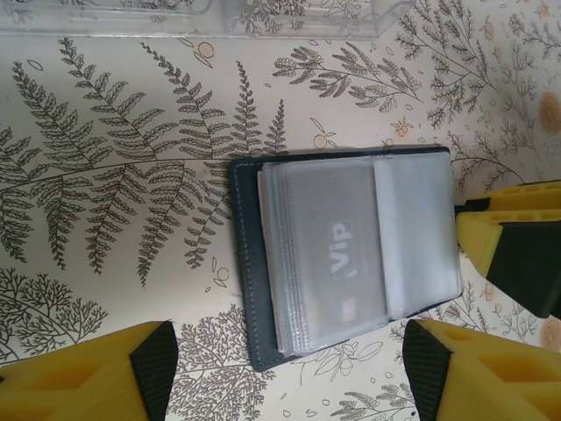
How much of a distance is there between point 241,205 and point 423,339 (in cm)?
10.1

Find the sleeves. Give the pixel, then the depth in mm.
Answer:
(416, 228), 206 mm

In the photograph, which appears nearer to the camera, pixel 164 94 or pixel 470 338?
pixel 470 338

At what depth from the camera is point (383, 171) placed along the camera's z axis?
19.4cm

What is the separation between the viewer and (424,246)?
0.686 ft

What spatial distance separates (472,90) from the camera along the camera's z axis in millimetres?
253

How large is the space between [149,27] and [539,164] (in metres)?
0.324

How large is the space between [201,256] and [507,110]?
0.270 metres

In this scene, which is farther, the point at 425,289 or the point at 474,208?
the point at 474,208

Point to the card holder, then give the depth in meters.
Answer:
(244, 263), 0.162 meters

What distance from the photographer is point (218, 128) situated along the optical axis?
0.160 metres

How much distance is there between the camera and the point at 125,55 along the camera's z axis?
142 mm

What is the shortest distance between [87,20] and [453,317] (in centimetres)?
27.2

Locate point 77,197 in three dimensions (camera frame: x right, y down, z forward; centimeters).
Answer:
(-8.1, -0.5, 13.3)

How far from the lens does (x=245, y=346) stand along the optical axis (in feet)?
0.546

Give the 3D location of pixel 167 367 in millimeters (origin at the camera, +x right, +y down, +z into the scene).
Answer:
(-30, 41, 89)

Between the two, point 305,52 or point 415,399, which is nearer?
point 415,399

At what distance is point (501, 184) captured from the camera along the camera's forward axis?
0.270 metres

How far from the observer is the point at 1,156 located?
0.401 feet
